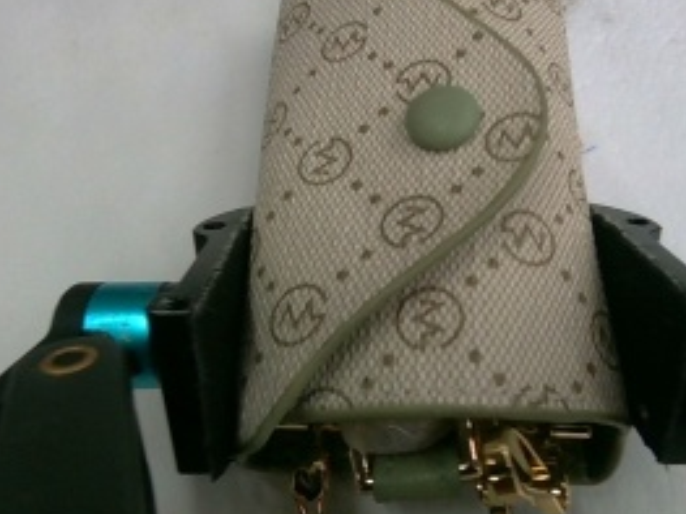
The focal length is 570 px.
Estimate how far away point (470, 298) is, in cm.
7.7
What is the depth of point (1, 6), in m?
0.15
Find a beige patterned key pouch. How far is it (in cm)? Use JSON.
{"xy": [426, 311], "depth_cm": 7.6}
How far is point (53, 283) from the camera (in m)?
0.11
